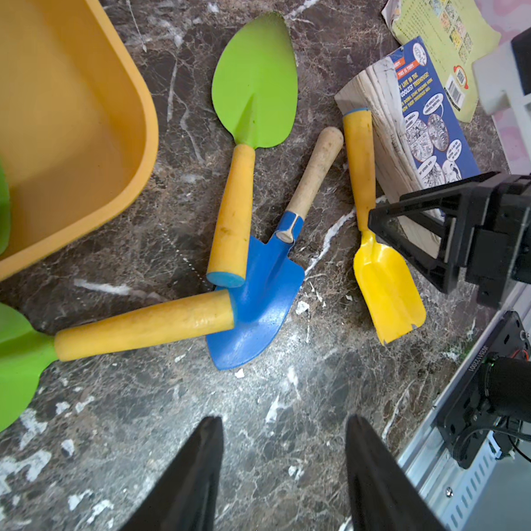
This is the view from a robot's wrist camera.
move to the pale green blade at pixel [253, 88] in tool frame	left by 0.9 in / up by 3.8 in / forward by 8.4 in
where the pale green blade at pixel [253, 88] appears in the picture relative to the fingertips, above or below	above
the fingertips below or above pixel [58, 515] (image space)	above
